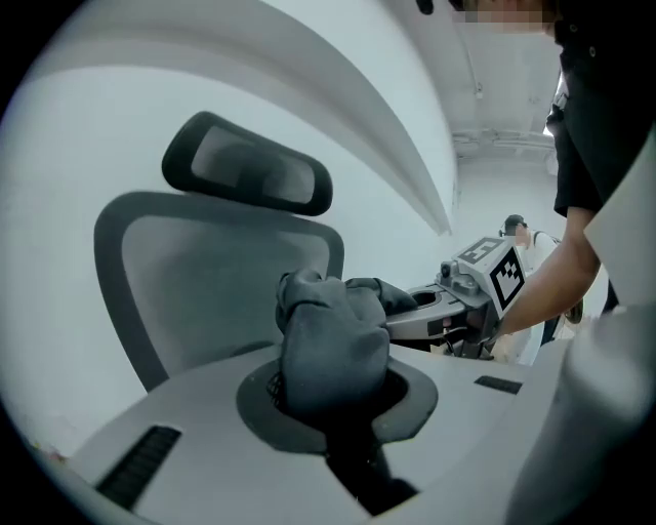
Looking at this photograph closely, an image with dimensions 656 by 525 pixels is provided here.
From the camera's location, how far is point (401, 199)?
86.5 centimetres

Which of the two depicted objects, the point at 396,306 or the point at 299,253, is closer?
the point at 396,306

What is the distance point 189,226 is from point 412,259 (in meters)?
1.330

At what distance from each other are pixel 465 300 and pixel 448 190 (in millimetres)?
1817

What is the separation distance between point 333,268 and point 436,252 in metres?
2.035

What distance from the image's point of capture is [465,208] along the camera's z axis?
2189mm

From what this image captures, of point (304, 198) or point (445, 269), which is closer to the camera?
point (445, 269)

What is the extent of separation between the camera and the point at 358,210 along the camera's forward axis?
23.29 inches

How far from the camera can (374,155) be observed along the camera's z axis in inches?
24.03

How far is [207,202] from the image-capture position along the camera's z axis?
21.8 cm

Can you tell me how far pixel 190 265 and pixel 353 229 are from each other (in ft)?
1.698

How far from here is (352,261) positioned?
0.616 m

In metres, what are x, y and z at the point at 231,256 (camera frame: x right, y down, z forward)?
(-0.180, -0.010, 0.259)

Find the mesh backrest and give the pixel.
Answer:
[220, 282]

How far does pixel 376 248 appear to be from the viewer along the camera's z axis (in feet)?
2.424

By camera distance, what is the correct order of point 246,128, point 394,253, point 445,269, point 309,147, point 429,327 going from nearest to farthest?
1. point 429,327
2. point 445,269
3. point 246,128
4. point 309,147
5. point 394,253

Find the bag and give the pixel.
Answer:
(334, 344)

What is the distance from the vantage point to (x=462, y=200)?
221.0 cm

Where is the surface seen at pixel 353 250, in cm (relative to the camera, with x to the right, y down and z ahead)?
(9.8, -4.5, 61.0)
